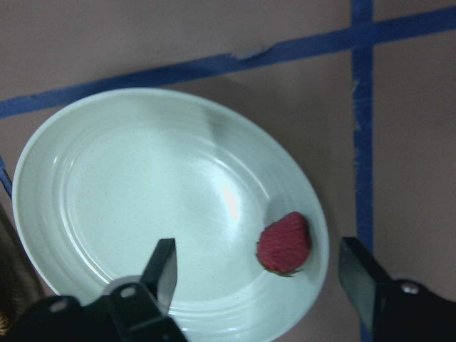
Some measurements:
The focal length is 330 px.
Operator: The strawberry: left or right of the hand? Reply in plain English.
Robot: Should be right.
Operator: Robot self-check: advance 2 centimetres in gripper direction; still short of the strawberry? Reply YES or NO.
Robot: YES
